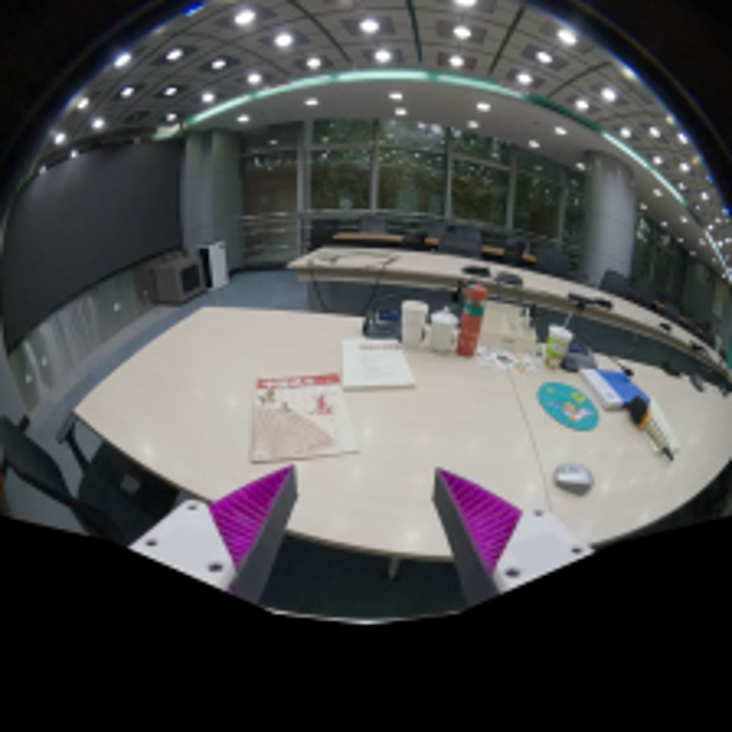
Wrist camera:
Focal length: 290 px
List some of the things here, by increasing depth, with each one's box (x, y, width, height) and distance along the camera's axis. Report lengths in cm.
- silver computer mouse: [552, 464, 43, 29], 40.7 cm
- white paper booklet: [252, 373, 107, 88], 60.1 cm
- teal round mouse pad: [536, 382, 62, 49], 63.9 cm
- green and white cup: [546, 327, 26, 42], 74.7 cm
- white paper booklet: [343, 340, 72, 49], 78.5 cm
- red bottle: [458, 284, 29, 72], 78.7 cm
- white mug: [428, 307, 30, 46], 83.9 cm
- black chair: [438, 232, 46, 26], 260.9 cm
- black chair: [503, 242, 23, 26], 285.9 cm
- black chair: [536, 245, 33, 33], 297.2 cm
- black chair: [307, 219, 33, 33], 420.5 cm
- black chair: [359, 216, 30, 19], 423.0 cm

